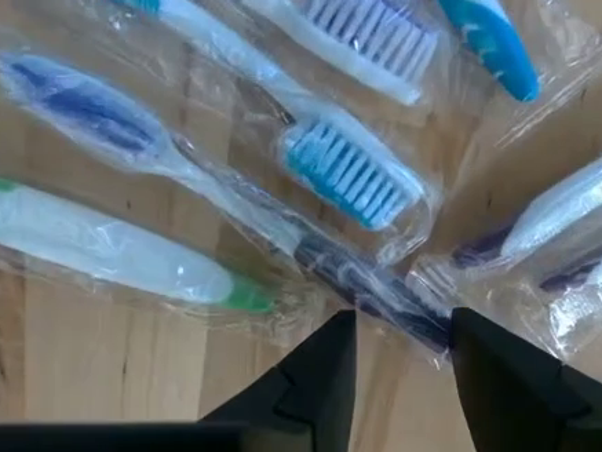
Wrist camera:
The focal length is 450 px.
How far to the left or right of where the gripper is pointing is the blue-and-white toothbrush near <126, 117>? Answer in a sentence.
Seen from the wrist camera, the blue-and-white toothbrush near <126, 117> is offset from the fingertips by 2.3 inches left.
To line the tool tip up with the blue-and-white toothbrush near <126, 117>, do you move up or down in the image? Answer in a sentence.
In this camera frame, the fingers aim at the blue-and-white toothbrush near <126, 117> once they move up.
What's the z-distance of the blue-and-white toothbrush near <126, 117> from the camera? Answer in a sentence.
The range from the camera to the blue-and-white toothbrush near <126, 117> is 3.4 inches.
